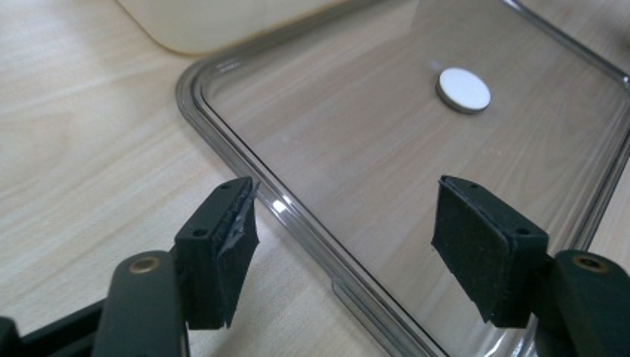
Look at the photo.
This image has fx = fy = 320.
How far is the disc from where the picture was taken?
approx. 0.211 m
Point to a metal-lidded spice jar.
There isn't a metal-lidded spice jar in this view.
